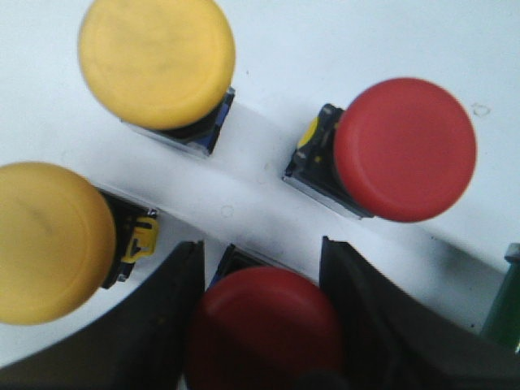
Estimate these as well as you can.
Grasp planning: width of the domed red button at 405,144, in cm? Answer in a sentence.
I'd put it at 3.8 cm.

What is the distance between the camera and the yellow button at 158,57, in cm? Tell me briefly.
Looks like 9.9 cm.

